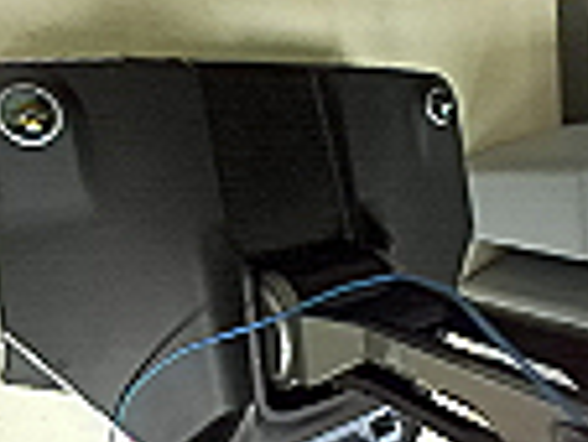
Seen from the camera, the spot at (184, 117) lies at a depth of 52.6 centimetres.
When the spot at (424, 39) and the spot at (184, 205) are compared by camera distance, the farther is the spot at (424, 39).
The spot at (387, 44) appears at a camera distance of 101.8 centimetres.
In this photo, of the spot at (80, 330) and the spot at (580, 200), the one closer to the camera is the spot at (80, 330).
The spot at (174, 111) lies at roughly 52.2 centimetres from the camera.
